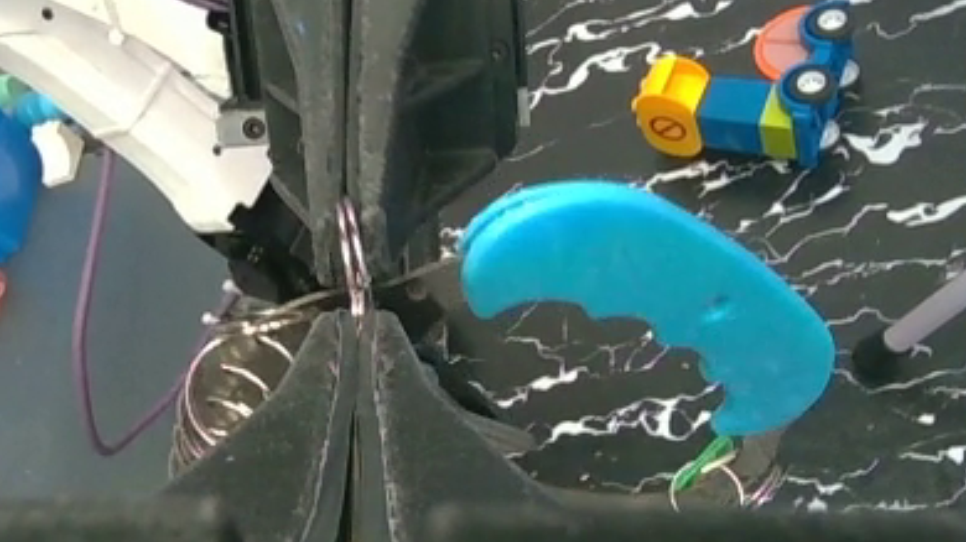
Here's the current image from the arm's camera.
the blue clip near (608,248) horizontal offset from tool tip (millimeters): right by 36
